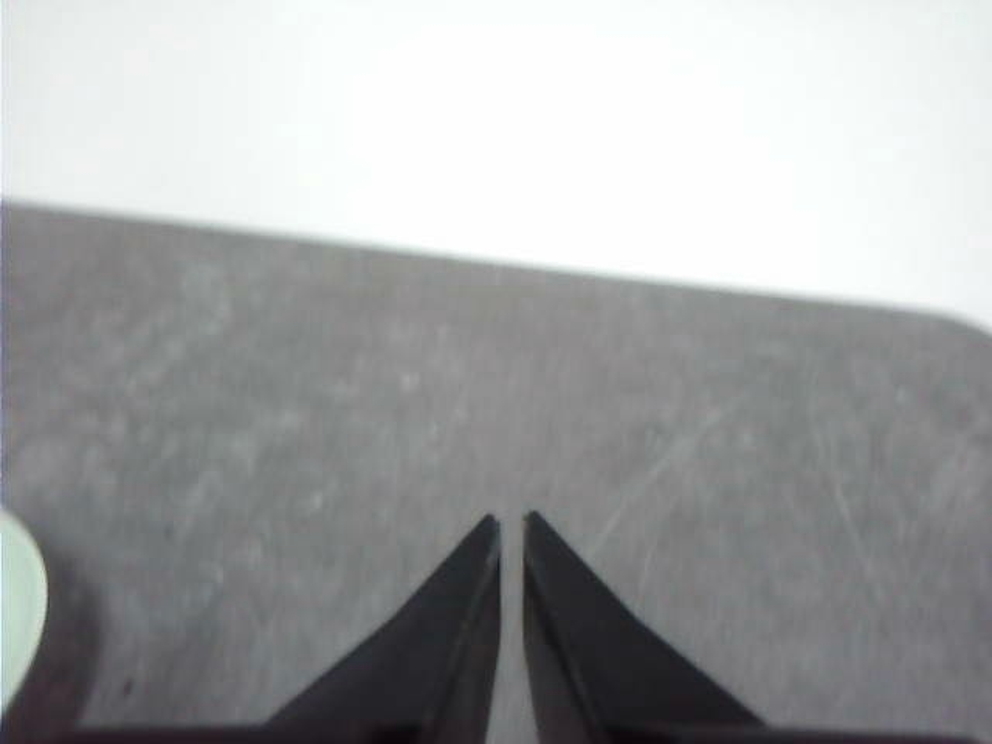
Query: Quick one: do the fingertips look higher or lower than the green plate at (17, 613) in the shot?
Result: Higher
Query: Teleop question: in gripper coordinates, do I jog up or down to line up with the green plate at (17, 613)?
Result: Down
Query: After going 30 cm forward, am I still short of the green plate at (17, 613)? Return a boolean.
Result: False
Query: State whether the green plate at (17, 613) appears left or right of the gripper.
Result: left
